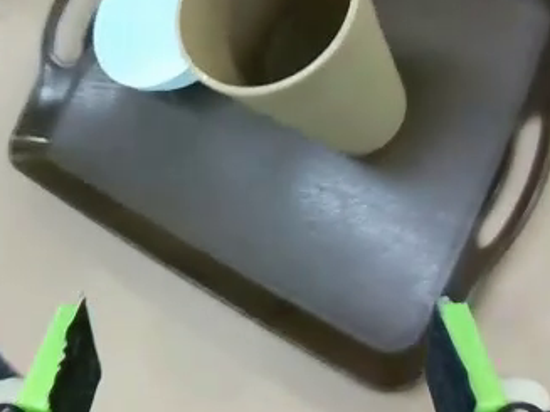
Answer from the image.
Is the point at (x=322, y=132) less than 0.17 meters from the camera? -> no
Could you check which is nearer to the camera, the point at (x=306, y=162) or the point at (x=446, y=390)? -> the point at (x=446, y=390)
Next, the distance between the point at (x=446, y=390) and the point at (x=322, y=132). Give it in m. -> ~0.207 meters
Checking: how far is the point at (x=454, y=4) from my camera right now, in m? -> ~0.379 meters
